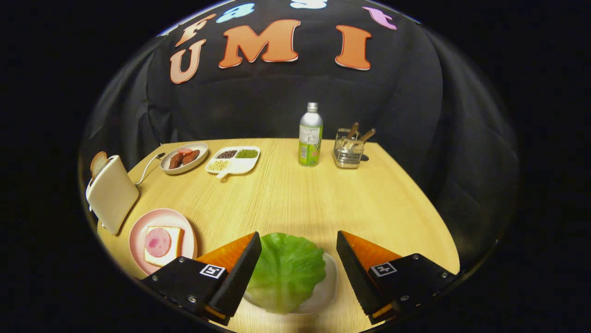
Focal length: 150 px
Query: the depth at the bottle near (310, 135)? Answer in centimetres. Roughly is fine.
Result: Approx. 37 cm.
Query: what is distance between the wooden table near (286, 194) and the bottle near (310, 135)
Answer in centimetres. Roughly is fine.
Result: Approx. 18 cm.
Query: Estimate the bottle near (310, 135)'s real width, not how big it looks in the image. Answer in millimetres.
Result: Approx. 60 mm.
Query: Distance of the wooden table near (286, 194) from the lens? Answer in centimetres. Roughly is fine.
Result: Approx. 34 cm.
